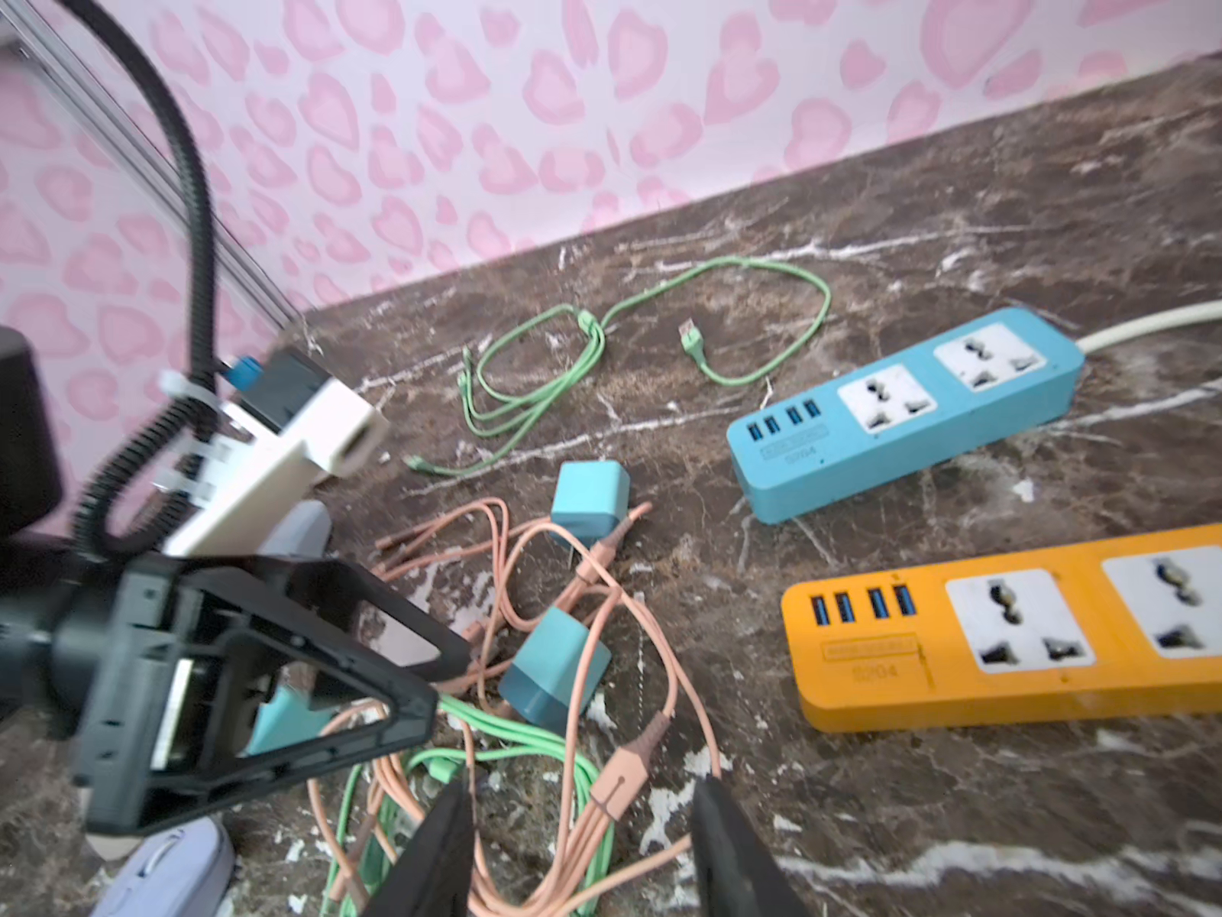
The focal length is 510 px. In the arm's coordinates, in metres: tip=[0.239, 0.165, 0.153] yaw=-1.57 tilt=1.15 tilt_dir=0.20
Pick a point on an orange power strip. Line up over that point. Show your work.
Orange power strip: pixel (1166, 622)
Where the gripper would land: (731, 821)
Offset right in the picture ~ 0.156 m
Offset up in the picture ~ 0.048 m
Picture right, in the arm's axes = (cos(yaw), sin(yaw)) = (cos(-1.57), sin(-1.57)) = (0.001, -1.000)
Picture up, in the arm's axes = (-sin(yaw), cos(yaw)) = (1.000, 0.001)
Move = offset right * picture right + offset up * picture up = 0.156 * (0.001, -1.000) + 0.048 * (1.000, 0.001) = (0.048, -0.156) m
New position = tip + move = (0.239, 0.165) + (0.048, -0.156) = (0.287, 0.009) m
Distance to move = sqrt(0.048**2 + (-0.156)**2) = 0.163 m
Lined up before moving (within 0.02 m)? 0.163 >= 0.02, so no
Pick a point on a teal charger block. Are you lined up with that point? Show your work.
Teal charger block: pixel (591, 498)
Where the gripper would land: (731, 821)
Offset right in the picture ~ -0.052 m
Offset up in the picture ~ 0.147 m
Picture right, in the arm's axes = (cos(yaw), sin(yaw)) = (cos(-1.57), sin(-1.57)) = (0.001, -1.000)
Picture up, in the arm's axes = (-sin(yaw), cos(yaw)) = (1.000, 0.001)
Move = offset right * picture right + offset up * picture up = -0.052 * (0.001, -1.000) + 0.147 * (1.000, 0.001) = (0.147, 0.052) m
New position = tip + move = (0.239, 0.165) + (0.147, 0.052) = (0.386, 0.217) m
Distance to move = sqrt(0.147**2 + 0.052**2) = 0.156 m
Lined up (within 0.02 m)? 0.156 >= 0.02, so no
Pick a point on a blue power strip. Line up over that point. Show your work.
Blue power strip: pixel (988, 380)
Where the gripper would land: (731, 821)
Offset right in the picture ~ 0.153 m
Offset up in the picture ~ 0.163 m
Picture right, in the arm's axes = (cos(yaw), sin(yaw)) = (cos(-1.57), sin(-1.57)) = (0.001, -1.000)
Picture up, in the arm's axes = (-sin(yaw), cos(yaw)) = (1.000, 0.001)
Move = offset right * picture right + offset up * picture up = 0.153 * (0.001, -1.000) + 0.163 * (1.000, 0.001) = (0.163, -0.153) m
New position = tip + move = (0.239, 0.165) + (0.163, -0.153) = (0.402, 0.012) m
Distance to move = sqrt(0.163**2 + (-0.153)**2) = 0.224 m
Lined up before moving (within 0.02 m)? 0.224 >= 0.02, so no
